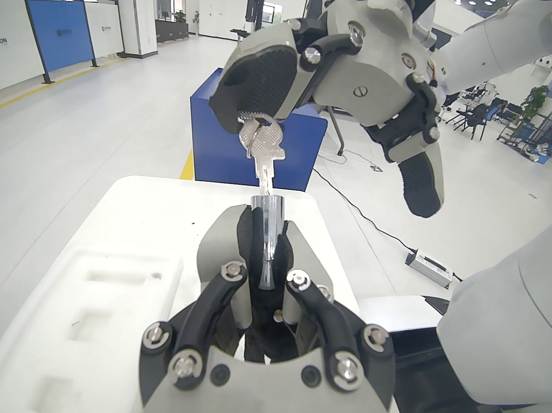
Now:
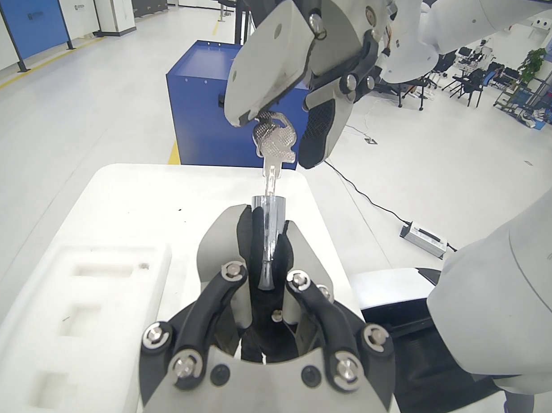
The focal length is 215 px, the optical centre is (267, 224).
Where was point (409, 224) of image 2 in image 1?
[414, 251]
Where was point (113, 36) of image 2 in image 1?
[136, 58]
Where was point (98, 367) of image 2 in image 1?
[104, 375]
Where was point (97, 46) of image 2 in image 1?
[120, 66]
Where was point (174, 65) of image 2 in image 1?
[197, 89]
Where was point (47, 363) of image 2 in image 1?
[52, 367]
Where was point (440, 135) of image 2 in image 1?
[445, 166]
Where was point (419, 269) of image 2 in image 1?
[425, 297]
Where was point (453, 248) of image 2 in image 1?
[459, 277]
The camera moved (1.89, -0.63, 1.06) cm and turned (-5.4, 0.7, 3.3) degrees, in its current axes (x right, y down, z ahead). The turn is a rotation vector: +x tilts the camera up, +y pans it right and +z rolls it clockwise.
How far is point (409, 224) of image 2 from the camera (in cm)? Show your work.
Same point in image 1: (414, 251)
Lens distortion: small
With the camera's turn undone = (414, 251) rotated by (5.4, -0.7, -3.3) degrees = (410, 222)
Disparity in y = 222 - 224 = -2 px, too small to triangulate
Depth by eye: about 147.3 cm
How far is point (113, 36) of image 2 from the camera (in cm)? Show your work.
Same point in image 1: (136, 58)
Lens distortion: too large to triangulate
Depth by eye: about 417.5 cm
